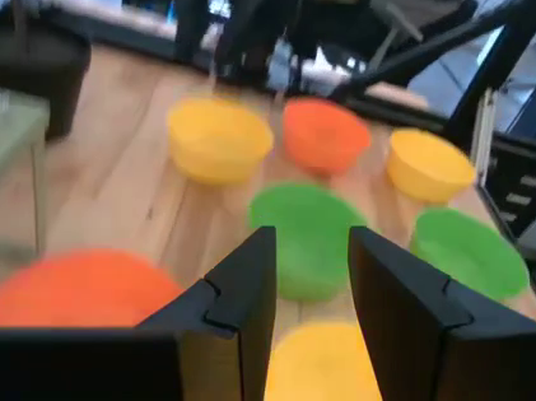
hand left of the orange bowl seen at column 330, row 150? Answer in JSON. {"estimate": true}
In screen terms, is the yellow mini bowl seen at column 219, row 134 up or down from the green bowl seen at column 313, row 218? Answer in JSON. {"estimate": "up"}
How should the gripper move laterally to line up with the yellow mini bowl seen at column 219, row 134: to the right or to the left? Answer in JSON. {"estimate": "left"}
